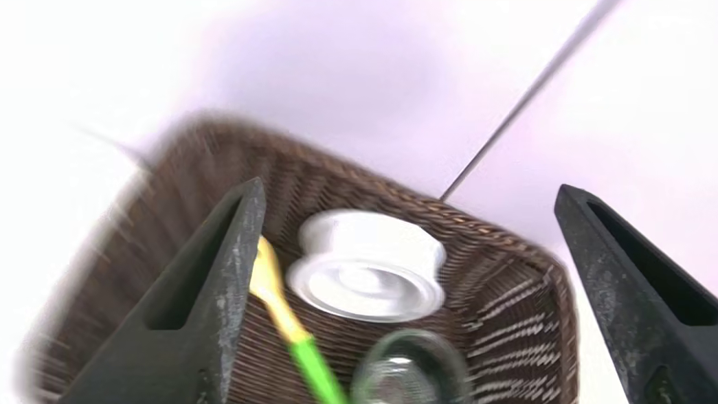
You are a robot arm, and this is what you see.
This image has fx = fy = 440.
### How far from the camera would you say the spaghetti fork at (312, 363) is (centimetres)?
32.8 centimeters

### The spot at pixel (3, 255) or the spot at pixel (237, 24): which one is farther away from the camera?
the spot at pixel (3, 255)

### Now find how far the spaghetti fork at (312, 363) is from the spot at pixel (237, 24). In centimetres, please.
23.5 centimeters

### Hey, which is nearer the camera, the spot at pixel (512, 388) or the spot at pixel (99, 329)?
the spot at pixel (99, 329)

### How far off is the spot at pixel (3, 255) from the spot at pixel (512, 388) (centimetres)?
38.9 centimeters

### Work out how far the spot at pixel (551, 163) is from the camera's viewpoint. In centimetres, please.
27.6 centimeters

